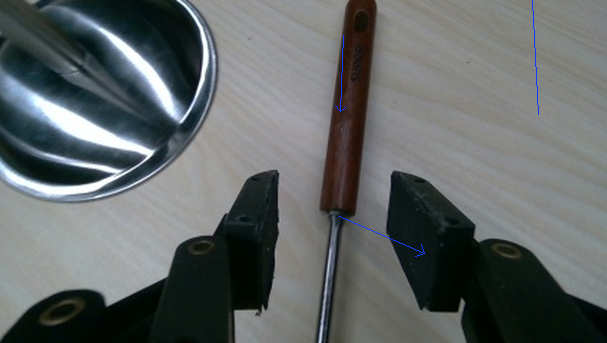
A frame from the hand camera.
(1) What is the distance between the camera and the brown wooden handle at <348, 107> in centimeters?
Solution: 15.6 centimetres.
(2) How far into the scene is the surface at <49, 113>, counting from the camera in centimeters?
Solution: 17.3 centimetres.
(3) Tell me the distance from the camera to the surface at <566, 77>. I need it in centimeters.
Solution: 16.8 centimetres.
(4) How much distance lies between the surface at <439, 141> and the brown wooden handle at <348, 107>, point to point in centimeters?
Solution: 5.3 centimetres.
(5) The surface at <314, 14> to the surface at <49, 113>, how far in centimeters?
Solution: 16.2 centimetres.
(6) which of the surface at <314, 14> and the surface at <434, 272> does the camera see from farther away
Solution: The surface at <314, 14>.
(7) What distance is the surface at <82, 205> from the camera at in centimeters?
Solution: 16.9 centimetres.
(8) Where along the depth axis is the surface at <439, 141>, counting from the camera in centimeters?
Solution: 16.4 centimetres.
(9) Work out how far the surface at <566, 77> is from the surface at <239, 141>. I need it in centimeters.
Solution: 18.1 centimetres.
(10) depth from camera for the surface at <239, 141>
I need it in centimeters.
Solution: 17.1 centimetres.
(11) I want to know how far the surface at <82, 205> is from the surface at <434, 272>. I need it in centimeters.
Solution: 18.0 centimetres.
